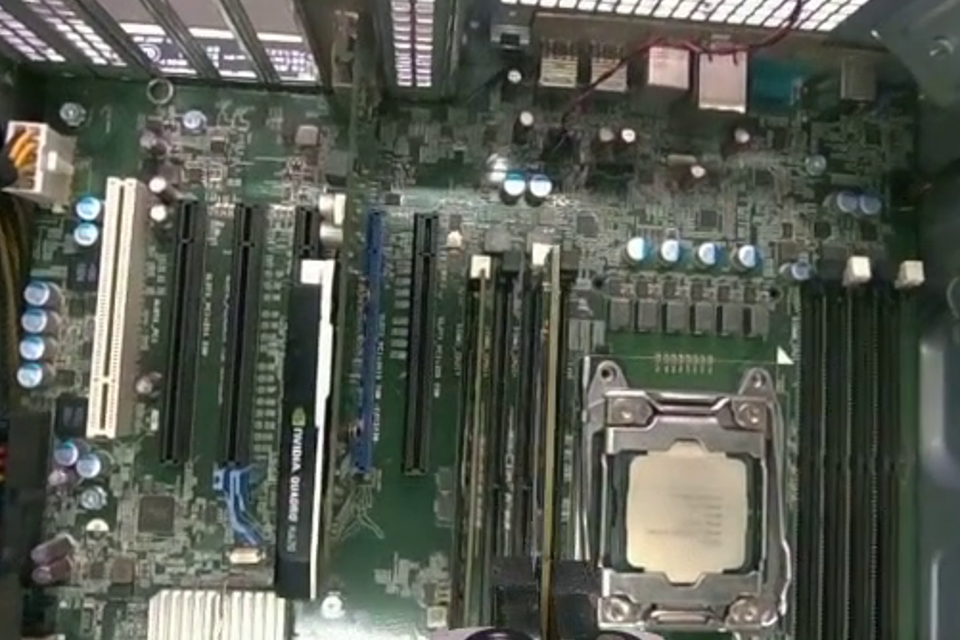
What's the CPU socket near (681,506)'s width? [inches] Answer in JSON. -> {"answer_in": 2.8}
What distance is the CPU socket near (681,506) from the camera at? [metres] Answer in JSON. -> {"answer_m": 0.266}
